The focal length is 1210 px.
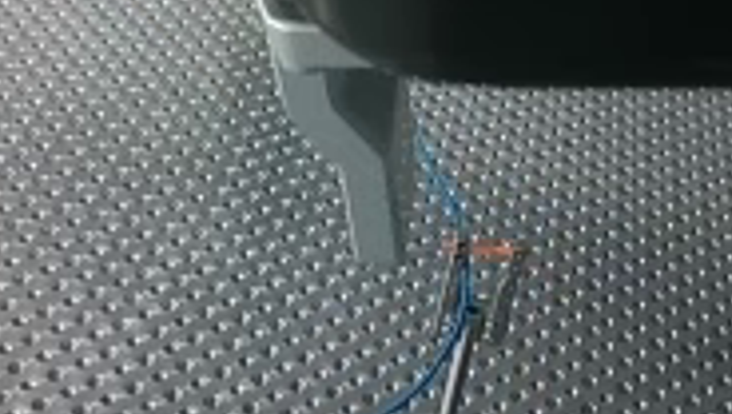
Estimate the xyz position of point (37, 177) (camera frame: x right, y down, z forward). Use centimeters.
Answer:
(-19.5, -1.8, 76.3)

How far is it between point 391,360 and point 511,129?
0.24 metres

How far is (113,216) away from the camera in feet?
2.44

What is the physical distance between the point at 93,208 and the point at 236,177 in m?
0.09

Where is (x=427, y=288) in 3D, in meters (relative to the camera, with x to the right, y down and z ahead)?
(0.037, 0.049, 0.724)

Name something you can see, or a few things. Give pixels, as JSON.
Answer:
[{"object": "post clip", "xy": [483, 248]}]

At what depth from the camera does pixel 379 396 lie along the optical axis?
66.0cm

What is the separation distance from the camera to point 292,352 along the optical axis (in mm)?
677

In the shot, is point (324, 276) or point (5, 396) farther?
point (324, 276)

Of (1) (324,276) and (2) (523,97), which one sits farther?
(2) (523,97)

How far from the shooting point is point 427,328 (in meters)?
0.70

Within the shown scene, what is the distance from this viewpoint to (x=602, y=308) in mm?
726

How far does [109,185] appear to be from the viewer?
76.3 centimetres

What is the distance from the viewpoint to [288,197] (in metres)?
0.77

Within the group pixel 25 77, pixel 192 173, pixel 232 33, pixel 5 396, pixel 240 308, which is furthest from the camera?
pixel 232 33

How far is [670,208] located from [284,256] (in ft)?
0.87

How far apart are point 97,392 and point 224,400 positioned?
6.3 cm

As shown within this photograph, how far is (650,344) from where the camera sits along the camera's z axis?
0.71m
